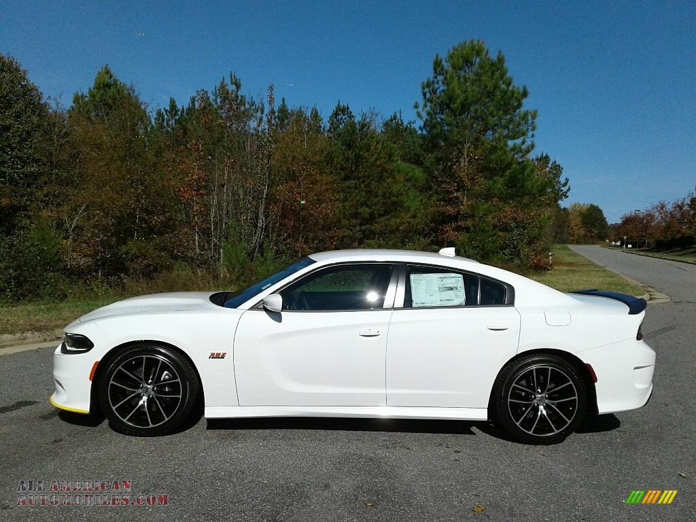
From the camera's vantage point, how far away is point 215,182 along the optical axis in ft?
55.8

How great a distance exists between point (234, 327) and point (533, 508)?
7.61ft

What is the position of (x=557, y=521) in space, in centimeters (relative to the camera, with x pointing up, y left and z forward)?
(-145, -116, 264)

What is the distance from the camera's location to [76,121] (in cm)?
1906

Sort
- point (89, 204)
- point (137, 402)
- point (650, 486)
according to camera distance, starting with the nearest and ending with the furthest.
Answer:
point (650, 486), point (137, 402), point (89, 204)

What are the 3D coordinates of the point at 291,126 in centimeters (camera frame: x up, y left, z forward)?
(640, 267, 2270)

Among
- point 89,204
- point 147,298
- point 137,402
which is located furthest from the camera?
point 89,204

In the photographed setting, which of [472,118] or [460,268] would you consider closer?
[460,268]

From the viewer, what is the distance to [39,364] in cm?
587

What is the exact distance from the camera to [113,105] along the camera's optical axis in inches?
874

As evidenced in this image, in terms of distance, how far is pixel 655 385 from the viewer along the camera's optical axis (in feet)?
17.6

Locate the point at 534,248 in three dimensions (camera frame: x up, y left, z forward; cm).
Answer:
(61, -902, 2302)

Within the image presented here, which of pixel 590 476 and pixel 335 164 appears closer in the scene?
pixel 590 476

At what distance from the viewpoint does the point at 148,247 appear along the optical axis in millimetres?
15820

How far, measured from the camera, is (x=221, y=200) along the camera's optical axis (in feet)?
56.8

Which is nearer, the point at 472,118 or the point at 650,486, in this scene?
the point at 650,486

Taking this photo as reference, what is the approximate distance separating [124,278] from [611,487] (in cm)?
1495

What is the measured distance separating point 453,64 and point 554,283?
930cm

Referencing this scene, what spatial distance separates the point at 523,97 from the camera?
19047 mm

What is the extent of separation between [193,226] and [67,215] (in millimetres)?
4288

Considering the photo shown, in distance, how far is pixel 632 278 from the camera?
1972cm

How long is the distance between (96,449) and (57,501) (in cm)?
68

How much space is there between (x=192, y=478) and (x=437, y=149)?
708 inches
